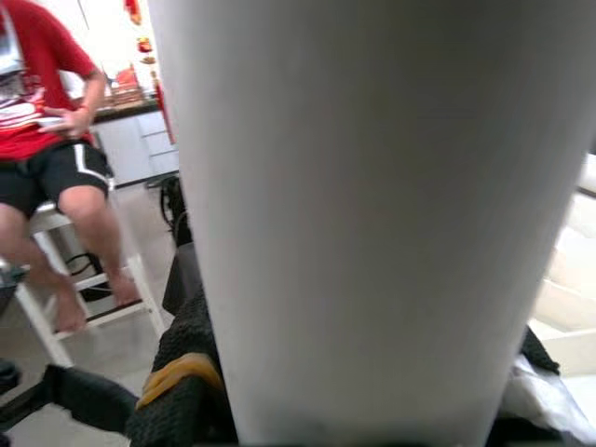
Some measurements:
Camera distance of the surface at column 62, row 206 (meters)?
0.971 m

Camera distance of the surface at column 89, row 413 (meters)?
0.200 m

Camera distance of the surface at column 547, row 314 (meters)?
0.287 m

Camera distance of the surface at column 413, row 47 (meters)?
0.038 m

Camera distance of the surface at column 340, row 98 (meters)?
0.040 m

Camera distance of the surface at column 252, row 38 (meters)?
0.039 m

